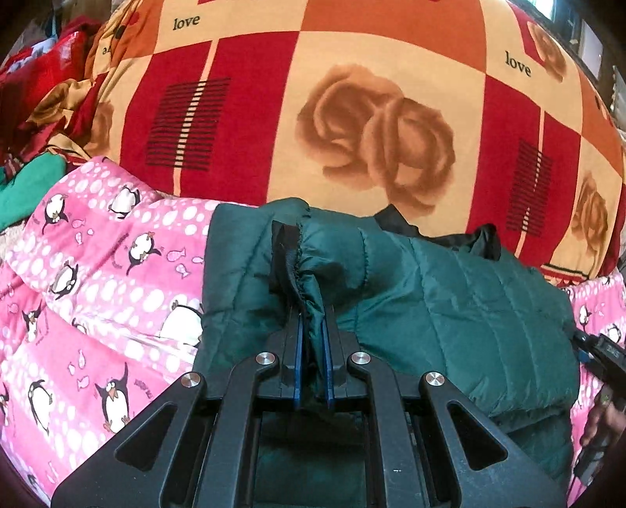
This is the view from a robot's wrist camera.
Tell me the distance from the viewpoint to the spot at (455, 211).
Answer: about 26.6 cm
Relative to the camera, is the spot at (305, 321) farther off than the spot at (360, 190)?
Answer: no
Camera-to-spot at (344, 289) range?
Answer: about 12.9 cm
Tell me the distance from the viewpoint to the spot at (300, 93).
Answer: about 24.2 cm
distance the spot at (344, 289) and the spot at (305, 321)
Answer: about 3.8 cm
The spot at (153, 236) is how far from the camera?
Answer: about 22.8 cm
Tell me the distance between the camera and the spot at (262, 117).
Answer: about 25.6 cm
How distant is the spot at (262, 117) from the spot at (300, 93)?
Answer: about 5.5 cm
